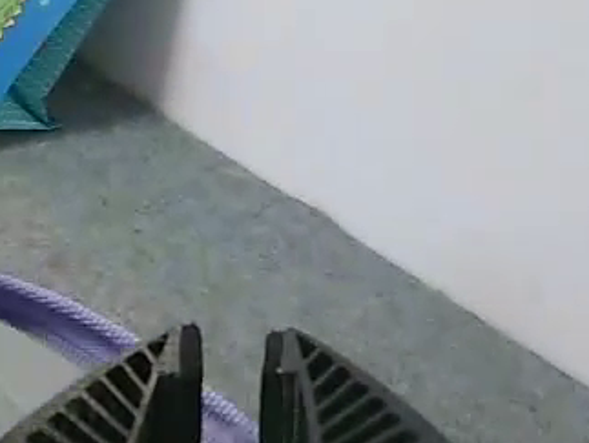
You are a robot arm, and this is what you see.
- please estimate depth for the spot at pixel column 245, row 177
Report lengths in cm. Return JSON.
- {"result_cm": 58}
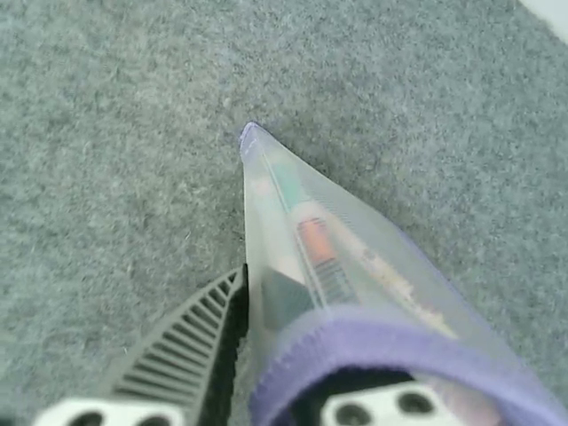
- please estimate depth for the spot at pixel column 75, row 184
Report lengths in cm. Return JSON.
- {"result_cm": 23}
